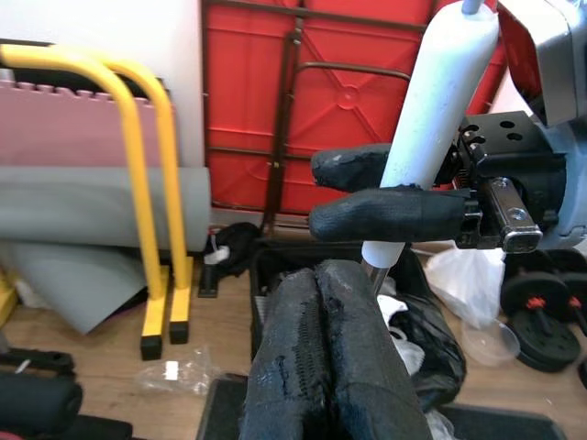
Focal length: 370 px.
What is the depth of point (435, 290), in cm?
117.7
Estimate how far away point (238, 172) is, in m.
1.120
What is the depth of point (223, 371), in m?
0.951
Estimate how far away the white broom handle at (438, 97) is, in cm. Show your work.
Actual span ≈ 2.2 cm
Opposite edges: (408, 87), (466, 107)
Apparent span = √((466 - 408)² + (107 - 87)²) = 61 px
Depth = focal length · actual span / apparent span = 370 · 2.2 / 61 = 13.3 cm
